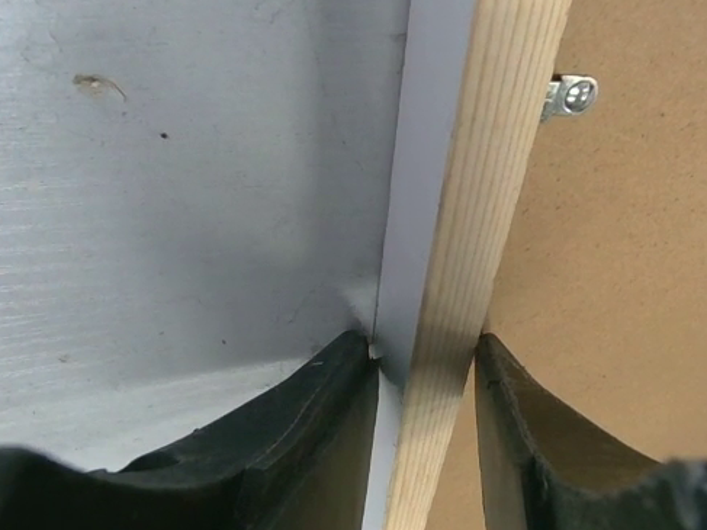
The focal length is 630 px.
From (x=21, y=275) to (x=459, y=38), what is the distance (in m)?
0.081

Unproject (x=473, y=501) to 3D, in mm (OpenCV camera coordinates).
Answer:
(43, 85, 220)

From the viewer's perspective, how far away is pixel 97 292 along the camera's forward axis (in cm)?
11.9

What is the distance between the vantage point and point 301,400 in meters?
0.100

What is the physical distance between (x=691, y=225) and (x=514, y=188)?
0.222 feet

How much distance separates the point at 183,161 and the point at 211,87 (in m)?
0.014

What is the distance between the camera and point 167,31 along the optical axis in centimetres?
9.0

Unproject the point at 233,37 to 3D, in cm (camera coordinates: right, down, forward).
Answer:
(-1.7, -3.2, 9.3)

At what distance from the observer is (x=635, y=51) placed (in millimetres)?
106

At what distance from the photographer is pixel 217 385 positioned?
0.482 ft

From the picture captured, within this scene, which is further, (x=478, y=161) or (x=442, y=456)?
(x=442, y=456)

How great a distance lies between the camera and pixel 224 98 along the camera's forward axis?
3.89 inches

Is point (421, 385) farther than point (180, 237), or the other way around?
point (421, 385)

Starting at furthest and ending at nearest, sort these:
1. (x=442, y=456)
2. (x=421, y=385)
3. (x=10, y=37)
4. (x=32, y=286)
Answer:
(x=442, y=456) → (x=421, y=385) → (x=32, y=286) → (x=10, y=37)

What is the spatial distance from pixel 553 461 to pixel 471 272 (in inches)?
2.04

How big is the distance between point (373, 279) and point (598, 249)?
0.053 metres

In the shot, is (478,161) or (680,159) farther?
(680,159)

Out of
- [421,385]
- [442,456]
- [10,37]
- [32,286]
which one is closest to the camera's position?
[10,37]

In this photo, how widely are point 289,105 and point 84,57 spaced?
0.029 metres

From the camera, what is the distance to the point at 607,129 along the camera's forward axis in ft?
0.383

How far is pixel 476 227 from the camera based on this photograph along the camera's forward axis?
0.362 feet

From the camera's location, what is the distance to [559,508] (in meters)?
0.040

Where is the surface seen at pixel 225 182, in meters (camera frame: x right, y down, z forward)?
(-0.021, -0.014, 0.109)
